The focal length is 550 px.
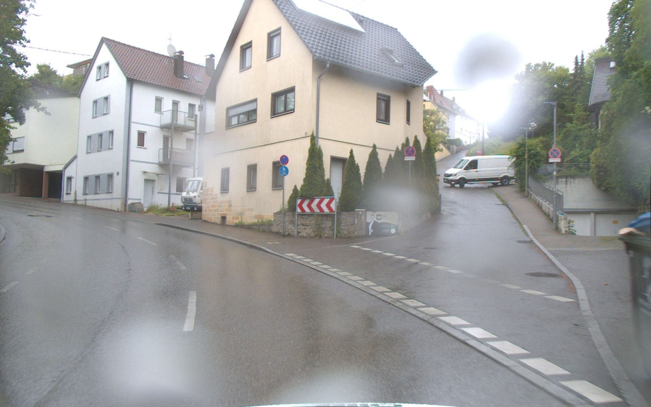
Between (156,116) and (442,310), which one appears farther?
(156,116)

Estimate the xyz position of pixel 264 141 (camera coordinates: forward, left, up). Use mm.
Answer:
(26093, 3140, 2653)

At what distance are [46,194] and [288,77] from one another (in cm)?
3429

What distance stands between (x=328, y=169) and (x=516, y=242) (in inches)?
365

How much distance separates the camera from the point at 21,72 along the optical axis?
60.3 ft

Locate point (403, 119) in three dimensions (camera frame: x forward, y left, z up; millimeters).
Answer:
(27207, -3621, 3819)

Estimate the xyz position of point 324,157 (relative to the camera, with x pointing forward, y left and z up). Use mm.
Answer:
(23893, 253, 1762)

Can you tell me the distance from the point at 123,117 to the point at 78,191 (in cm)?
823

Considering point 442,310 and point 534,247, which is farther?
point 534,247

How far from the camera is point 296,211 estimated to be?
72.8ft

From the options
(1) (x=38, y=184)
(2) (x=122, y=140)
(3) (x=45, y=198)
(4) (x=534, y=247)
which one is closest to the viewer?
(4) (x=534, y=247)

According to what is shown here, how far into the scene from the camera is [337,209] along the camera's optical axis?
816 inches

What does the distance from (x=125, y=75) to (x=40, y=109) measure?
2230cm

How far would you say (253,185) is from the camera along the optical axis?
27197 mm

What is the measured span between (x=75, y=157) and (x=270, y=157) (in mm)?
24101

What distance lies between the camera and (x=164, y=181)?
39674mm

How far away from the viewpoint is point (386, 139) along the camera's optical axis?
86.5ft

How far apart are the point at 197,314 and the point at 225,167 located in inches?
862

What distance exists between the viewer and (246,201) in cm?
2726

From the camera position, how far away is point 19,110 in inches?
705

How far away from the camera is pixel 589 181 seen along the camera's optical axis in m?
36.7

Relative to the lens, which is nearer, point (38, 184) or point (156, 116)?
point (156, 116)

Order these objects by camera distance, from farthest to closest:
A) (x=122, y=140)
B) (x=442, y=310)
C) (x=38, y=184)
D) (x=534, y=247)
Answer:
(x=38, y=184), (x=122, y=140), (x=534, y=247), (x=442, y=310)
